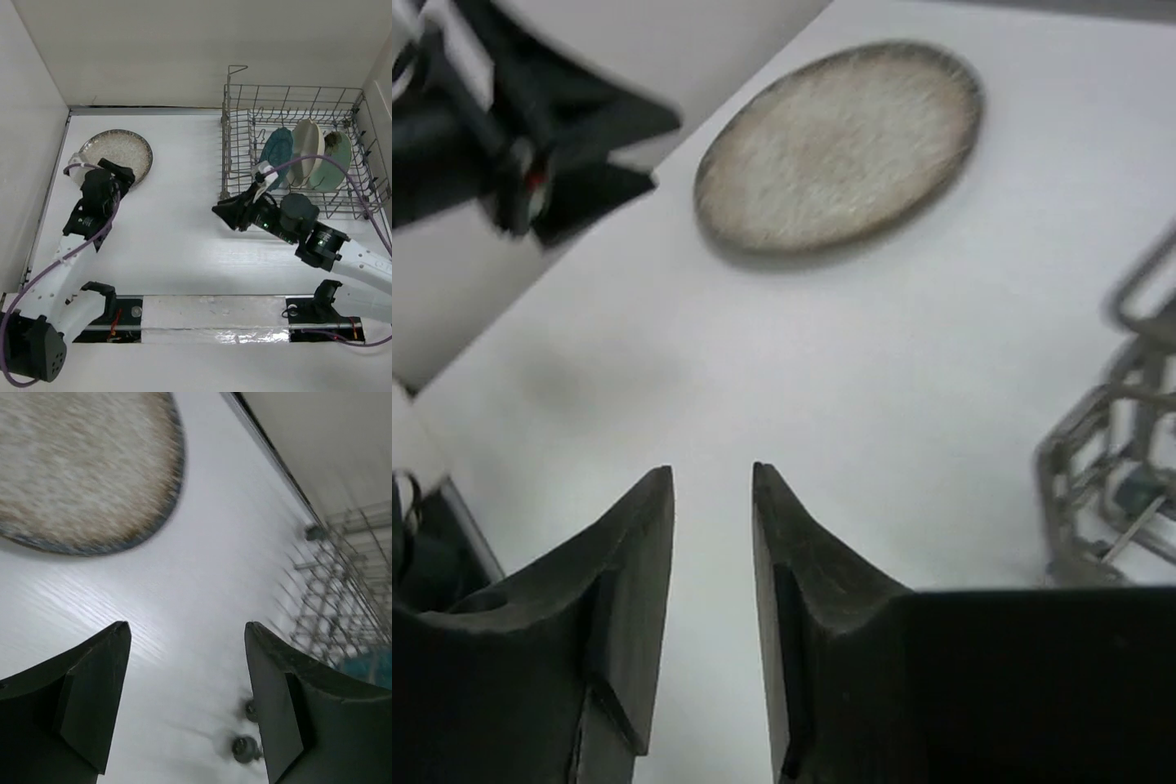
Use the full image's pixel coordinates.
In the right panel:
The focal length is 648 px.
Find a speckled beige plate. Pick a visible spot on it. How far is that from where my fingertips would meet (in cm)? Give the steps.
Where the fingertips would meet: at (712, 479), depth ≈ 14.9 cm
Speckled beige plate: at (838, 148), depth ≈ 59.9 cm
Forward = object depth − fingertip depth = 59.9 − 14.9 = 45.0 cm
Right of the fingertips ≈ 10.2 cm
Down from the fingertips ≈ -25.1 cm
Distance = √(forward² + right² + down²) = √(45.0² + 10.2² + (-25.1)²) = 52.5 cm
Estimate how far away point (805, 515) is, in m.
0.109
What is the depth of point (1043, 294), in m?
0.437
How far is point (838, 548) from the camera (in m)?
0.095
